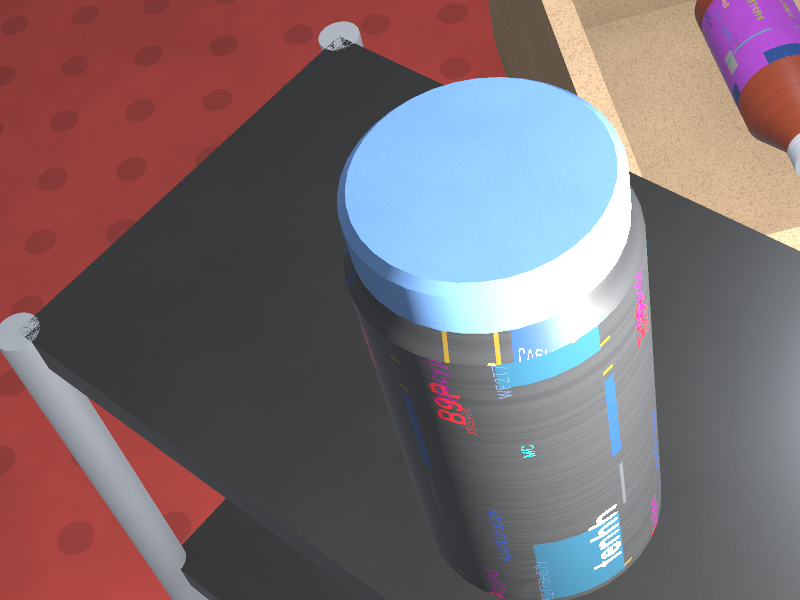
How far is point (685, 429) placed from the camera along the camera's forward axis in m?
0.378

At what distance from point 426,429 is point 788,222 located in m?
0.572

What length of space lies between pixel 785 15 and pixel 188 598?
508 mm

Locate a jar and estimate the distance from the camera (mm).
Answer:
(510,329), 263 mm

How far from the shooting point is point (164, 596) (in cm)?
74.7

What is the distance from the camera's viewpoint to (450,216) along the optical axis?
0.870ft

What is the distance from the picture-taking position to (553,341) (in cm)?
26.7

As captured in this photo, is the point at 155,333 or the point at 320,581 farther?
the point at 320,581

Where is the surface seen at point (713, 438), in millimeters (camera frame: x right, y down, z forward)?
(83, 37, 375)

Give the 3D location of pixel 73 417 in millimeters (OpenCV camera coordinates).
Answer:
(-108, 39, 469)

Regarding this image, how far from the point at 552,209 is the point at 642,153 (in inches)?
24.66

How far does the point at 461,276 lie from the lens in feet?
0.840

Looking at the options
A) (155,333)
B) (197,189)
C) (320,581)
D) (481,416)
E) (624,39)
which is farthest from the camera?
(624,39)

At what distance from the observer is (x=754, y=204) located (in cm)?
83.2

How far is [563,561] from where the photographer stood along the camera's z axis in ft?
1.089

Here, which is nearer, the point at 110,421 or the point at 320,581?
the point at 320,581

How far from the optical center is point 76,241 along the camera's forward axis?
0.916 metres

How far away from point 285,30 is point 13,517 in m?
0.402
